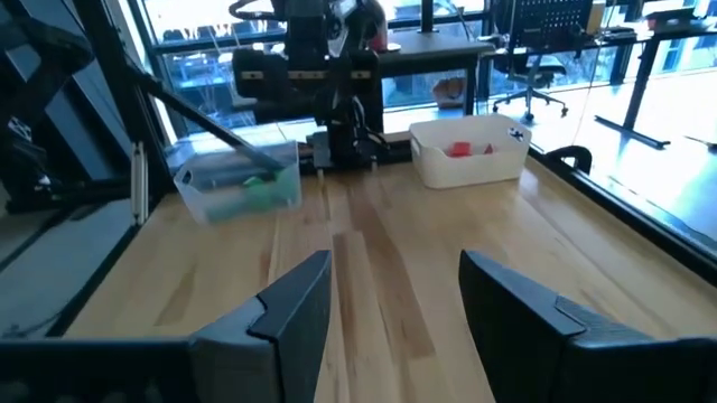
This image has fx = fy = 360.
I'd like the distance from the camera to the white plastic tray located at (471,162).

0.619 m.

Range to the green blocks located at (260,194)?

0.586 m.

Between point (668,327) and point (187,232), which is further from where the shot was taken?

Point (187,232).

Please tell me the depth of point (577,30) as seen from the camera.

2.270 m.

